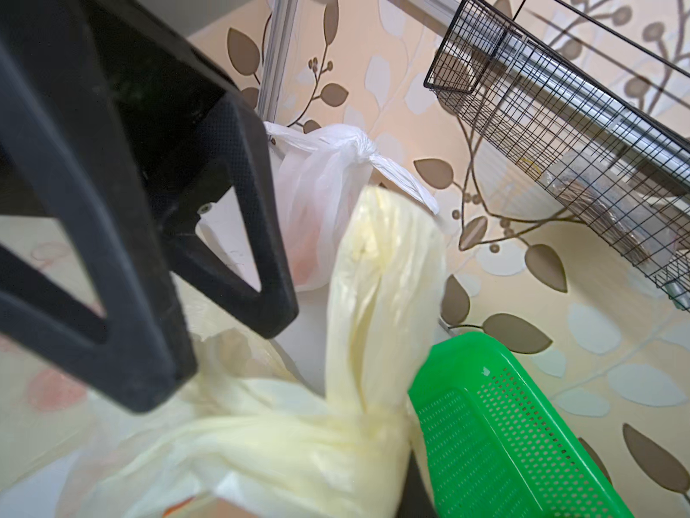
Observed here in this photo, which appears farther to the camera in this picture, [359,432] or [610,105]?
[610,105]

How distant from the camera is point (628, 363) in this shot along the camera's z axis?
1.295ft

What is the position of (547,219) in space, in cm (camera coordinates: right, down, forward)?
(31.7, -5.7, 42.0)

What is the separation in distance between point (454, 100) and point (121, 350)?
1.749 feet

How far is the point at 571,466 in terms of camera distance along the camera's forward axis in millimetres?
360

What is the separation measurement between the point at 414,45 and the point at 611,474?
0.764 meters

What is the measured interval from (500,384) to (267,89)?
0.785 meters

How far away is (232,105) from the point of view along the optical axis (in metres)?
0.111

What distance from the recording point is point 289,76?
2.343 feet

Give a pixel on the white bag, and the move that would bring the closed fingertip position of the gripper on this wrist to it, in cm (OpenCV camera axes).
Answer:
[317, 202], offset (-4.9, -12.8, 34.0)

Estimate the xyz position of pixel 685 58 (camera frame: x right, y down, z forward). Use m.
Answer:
(0.382, -0.211, 0.280)

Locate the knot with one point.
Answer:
(360, 147)

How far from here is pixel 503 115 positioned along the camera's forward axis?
40.4cm

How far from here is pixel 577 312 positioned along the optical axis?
424mm

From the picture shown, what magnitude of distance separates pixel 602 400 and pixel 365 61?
0.703 meters

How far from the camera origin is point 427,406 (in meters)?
0.442

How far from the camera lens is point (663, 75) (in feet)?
0.963

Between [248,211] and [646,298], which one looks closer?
[248,211]

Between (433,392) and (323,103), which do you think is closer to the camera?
(433,392)
